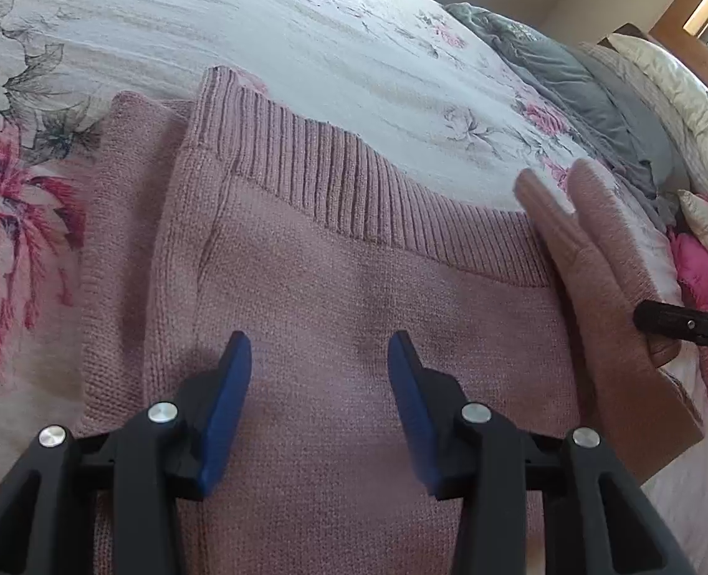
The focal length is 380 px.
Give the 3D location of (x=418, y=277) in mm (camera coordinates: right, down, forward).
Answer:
(36, -5, 213)

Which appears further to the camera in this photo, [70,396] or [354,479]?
[354,479]

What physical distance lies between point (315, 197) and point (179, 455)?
0.477ft

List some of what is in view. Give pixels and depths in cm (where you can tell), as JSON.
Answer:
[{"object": "white bedspread", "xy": [129, 2], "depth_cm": 19.6}, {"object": "bright pink cloth", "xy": [703, 289]}, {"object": "grey blanket", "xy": [566, 83], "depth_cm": 77.1}]

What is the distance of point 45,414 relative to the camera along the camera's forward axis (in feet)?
0.32

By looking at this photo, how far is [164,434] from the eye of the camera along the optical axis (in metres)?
0.07

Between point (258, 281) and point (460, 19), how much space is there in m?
0.99

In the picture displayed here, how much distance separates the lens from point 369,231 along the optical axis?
20.4 centimetres

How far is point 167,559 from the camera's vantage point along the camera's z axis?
0.141 ft

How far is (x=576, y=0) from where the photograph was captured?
4.239 feet

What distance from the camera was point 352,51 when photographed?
0.36m

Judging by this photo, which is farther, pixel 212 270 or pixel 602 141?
pixel 602 141

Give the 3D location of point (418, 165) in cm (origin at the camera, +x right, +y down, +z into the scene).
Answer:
(5.7, -10.4, 31.5)

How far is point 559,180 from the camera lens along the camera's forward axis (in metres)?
0.43

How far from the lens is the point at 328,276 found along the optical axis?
0.580ft

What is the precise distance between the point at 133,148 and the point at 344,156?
117mm

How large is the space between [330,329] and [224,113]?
0.11 m
